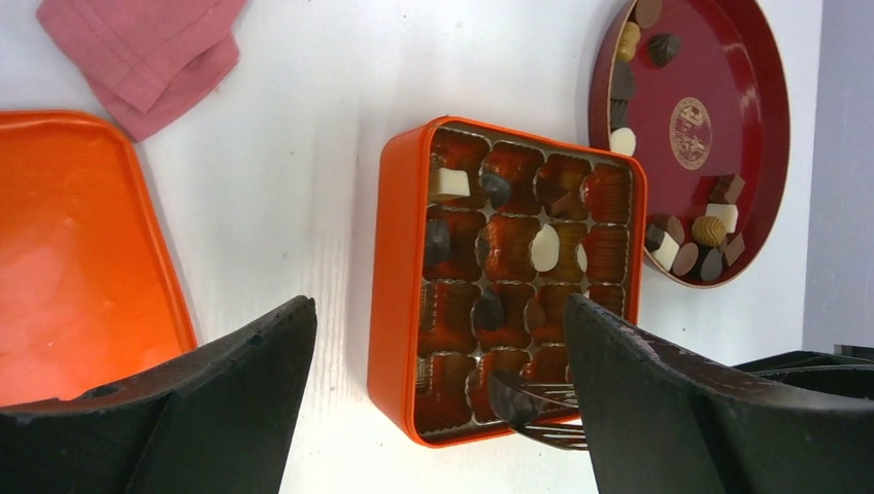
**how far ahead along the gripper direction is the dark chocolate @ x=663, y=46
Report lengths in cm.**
It's 30.5 cm.

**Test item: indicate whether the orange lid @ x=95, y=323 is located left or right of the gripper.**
I'd say left.

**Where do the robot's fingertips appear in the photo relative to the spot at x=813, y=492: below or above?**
In the photo, the robot's fingertips are above the spot at x=813, y=492.

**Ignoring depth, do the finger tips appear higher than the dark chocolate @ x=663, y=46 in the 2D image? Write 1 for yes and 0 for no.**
0.

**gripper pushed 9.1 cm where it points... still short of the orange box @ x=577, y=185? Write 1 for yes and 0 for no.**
1

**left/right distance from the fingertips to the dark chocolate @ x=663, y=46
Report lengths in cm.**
Probably 19.8 cm to the right.

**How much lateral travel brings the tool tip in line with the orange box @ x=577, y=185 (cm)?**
Close to 9.7 cm to the right.

